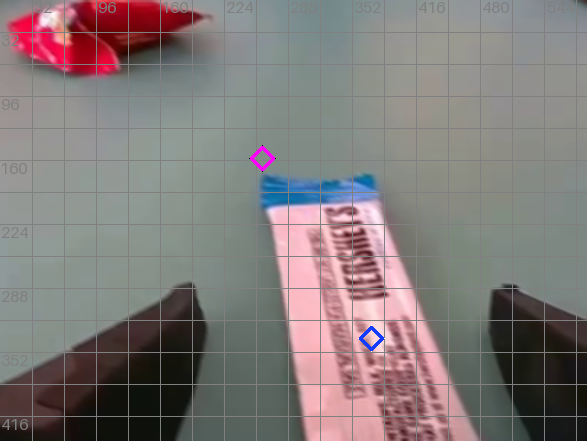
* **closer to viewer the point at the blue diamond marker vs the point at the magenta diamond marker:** the point at the blue diamond marker
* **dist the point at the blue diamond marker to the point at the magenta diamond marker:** 7.0 cm
